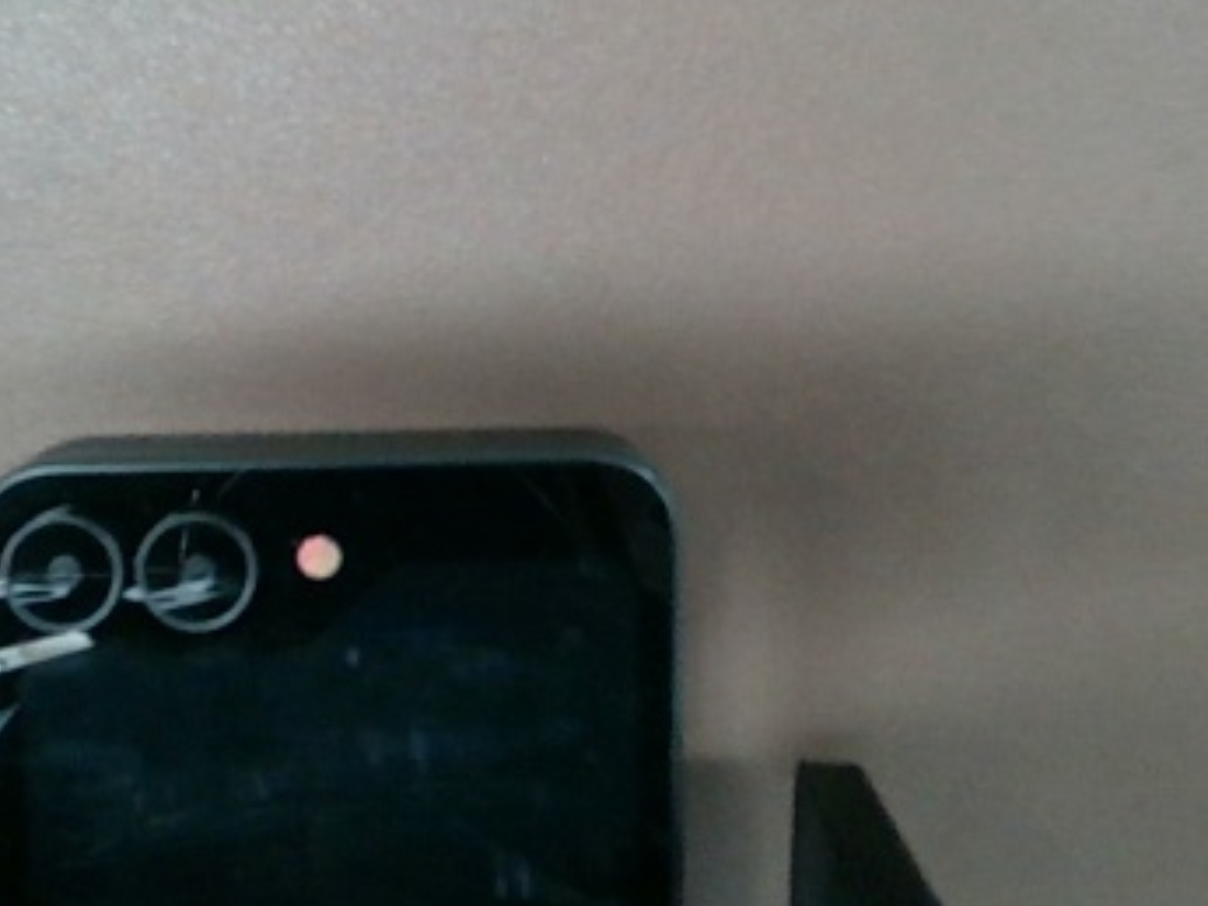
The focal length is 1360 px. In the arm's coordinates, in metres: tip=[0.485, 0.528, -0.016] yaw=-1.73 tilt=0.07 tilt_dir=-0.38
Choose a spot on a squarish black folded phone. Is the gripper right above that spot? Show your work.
Squarish black folded phone: pixel (330, 666)
Spot straight below the gripper: (406, 795)
Gap right in the image ≈ -0.005 m
Gap up in the image ≈ 0.027 m
Image right, in the arm's axes = (cos(yaw), sin(yaw)) = (cos(-1.73), sin(-1.73)) = (-0.159, -0.987)
Image up, in the arm's axes = (-sin(yaw), cos(yaw)) = (0.987, -0.159)
Move = gap right * image right + gap up * image up = -0.005 * (-0.159, -0.987) + 0.027 * (0.987, -0.159) = (0.027, 0.001) m
New position = tip + move = (0.485, 0.528) + (0.027, 0.001) = (0.512, 0.529) m
Length of the move = sqrt(0.027^2 + 0.001^2) = 0.027 m
Lined up (within 0.02 m)? 0.027 >= 0.02, so no
